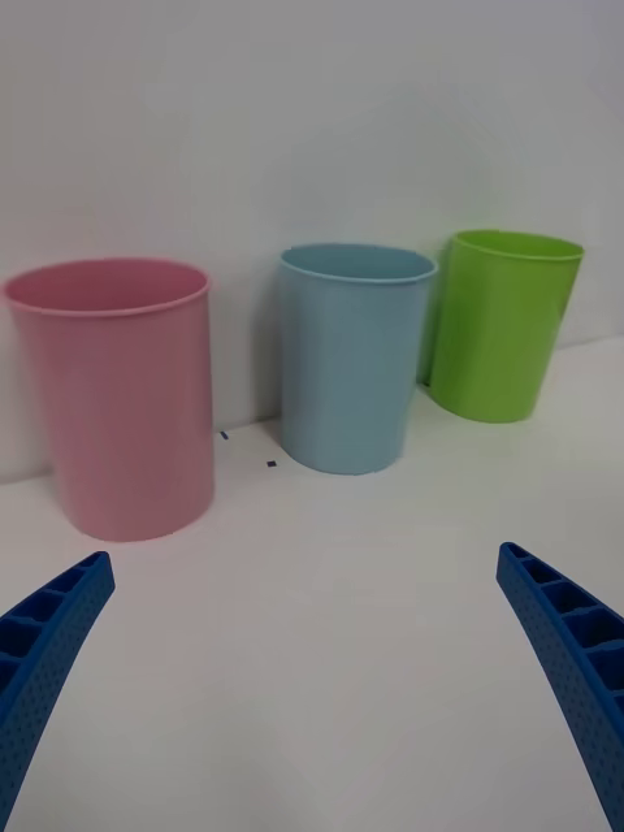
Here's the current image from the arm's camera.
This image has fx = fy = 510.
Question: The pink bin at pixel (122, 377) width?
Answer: 139 millimetres

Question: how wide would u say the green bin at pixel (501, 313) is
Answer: 147 millimetres

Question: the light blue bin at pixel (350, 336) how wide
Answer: 143 millimetres

